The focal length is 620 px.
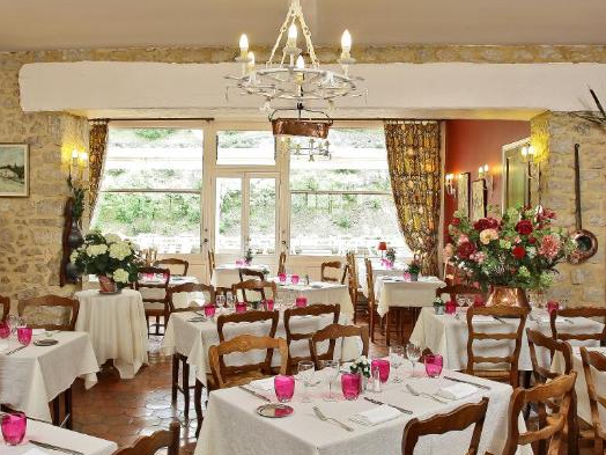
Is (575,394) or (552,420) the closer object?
(552,420)

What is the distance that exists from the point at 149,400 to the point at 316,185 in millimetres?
5628

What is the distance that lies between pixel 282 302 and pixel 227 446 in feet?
10.6

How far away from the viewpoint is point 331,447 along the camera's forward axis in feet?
7.47

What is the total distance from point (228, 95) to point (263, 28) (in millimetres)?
797

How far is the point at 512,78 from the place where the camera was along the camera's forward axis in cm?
617

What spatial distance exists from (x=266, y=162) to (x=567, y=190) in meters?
5.01

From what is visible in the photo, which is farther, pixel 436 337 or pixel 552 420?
pixel 436 337

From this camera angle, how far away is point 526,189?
6790 millimetres

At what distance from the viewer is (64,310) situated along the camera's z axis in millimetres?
6313

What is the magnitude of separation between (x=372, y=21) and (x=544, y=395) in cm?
390

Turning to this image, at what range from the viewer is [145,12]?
523cm

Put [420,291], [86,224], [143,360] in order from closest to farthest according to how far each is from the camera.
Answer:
[143,360] → [420,291] → [86,224]

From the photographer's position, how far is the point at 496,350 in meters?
4.55

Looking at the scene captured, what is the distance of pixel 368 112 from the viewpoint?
701cm

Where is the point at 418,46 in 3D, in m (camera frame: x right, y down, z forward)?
(1.15, -1.81, 6.28)

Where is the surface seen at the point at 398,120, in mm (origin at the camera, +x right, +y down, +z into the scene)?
(1513, -1702, 10007)

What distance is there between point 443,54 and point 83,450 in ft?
17.2

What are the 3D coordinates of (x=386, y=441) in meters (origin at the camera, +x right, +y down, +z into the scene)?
(0.32, 0.84, 2.45)

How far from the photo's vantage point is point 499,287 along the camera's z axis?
186 inches

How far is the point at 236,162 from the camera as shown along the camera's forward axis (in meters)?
10.0

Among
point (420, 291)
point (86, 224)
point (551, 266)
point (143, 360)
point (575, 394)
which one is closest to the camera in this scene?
point (575, 394)

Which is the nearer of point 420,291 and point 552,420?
point 552,420
